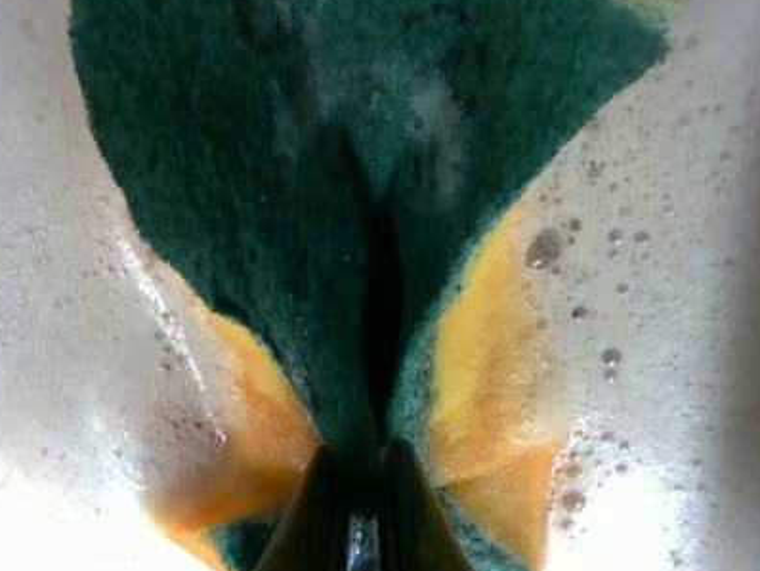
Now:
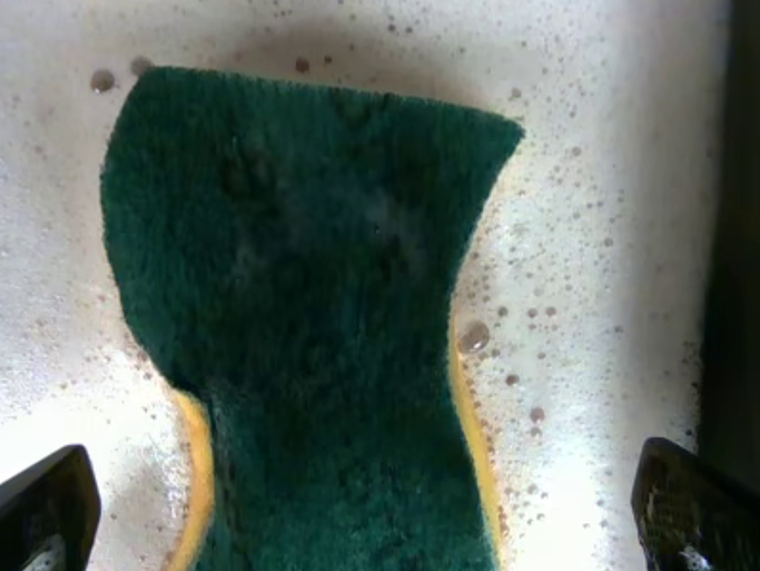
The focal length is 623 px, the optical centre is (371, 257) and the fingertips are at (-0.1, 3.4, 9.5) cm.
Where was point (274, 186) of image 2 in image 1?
[299, 38]
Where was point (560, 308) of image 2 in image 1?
[655, 233]
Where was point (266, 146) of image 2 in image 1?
out of view
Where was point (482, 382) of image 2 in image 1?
[543, 306]
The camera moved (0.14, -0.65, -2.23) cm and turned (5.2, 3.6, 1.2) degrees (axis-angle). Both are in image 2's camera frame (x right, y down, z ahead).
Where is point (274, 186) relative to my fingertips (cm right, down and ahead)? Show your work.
Same point in image 1: (299, 38)
Lens distortion: small
Corrected for the turn = (299, 38) rotated by (-5.2, -3.6, -1.2) degrees = (258, 100)
Disparity in y = 100 - 186 = -86 px
Pixels from centre = 100 - 257 = -157 px
Depth = (focal length * move down - pixels from centre * move ahead) / disparity = (623 * (-0.65) - (-157) * (-2.23)) / (-86) = (-404.95 - 350.11) / (-86) = -755.06 / (-86) = 8.8 cm
Right of the camera = (x - centre x) * depth / focal length = (274 - 371) * 8.8 / 623 = -1.4 cm
Down from the camera = (y - centre y) * depth / focal length = (186 - 257) * 8.8 / 623 = -1.0 cm
Offset = (right, down, depth) - fingertips = (-1.4, -1.0, 8.8) - (-0.1, 3.4, 9.5) = (-1.3, -4.4, -0.7) cm
Between the fingers? no
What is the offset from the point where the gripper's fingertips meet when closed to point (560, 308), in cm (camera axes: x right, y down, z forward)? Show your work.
Same point in image 1: (655, 233)
Lens distortion: small
Corrected for the turn = (655, 233) rotated by (-5.2, -3.6, -1.2) degrees = (609, 284)
Disparity in x = 609 - 560 = 49 px
Pixels from centre = 609 - 371 = 238 px
Depth = (focal length * move right - pixels from centre * move ahead) / disparity = (623 * 0.14 - 238 * (-2.23)) / 49 = (87.22 - (-530.74)) / 49 = 617.96 / 49 = 12.6 cm
Right of the camera = (x - centre x) * depth / focal length = (560 - 371) * 12.6 / 623 = 3.8 cm
Down from the camera = (y - centre y) * depth / focal length = (308 - 257) * 12.6 / 623 = 1.0 cm
Offset = (right, down, depth) - fingertips = (3.8, 1.0, 12.6) - (-0.1, 3.4, 9.5) = (3.9, -2.4, 3.1) cm
Between the fingers? no
